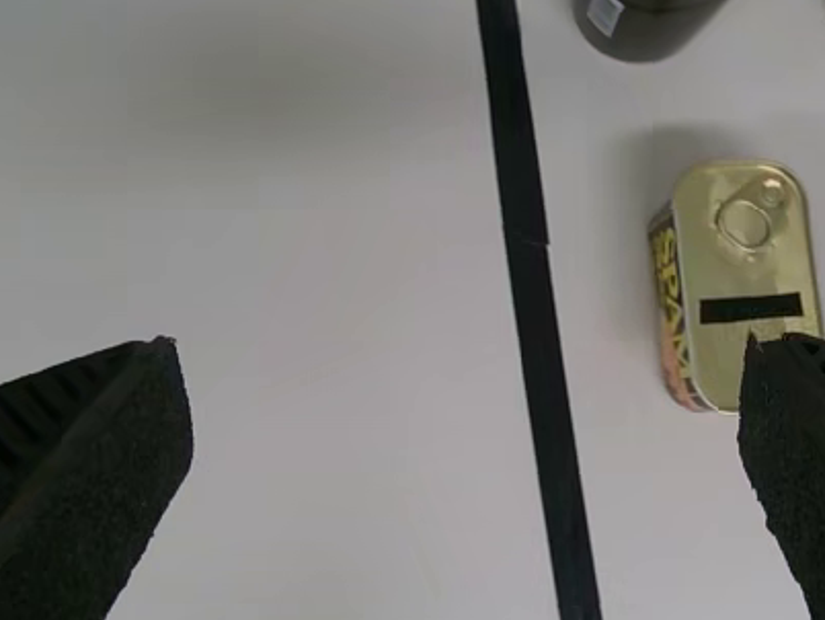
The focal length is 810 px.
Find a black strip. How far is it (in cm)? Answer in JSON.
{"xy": [770, 306], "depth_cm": 31.9}
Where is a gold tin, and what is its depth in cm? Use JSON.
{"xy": [729, 241], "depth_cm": 32.1}
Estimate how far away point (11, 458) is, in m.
0.085
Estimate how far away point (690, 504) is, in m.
0.352
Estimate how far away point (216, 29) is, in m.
0.364
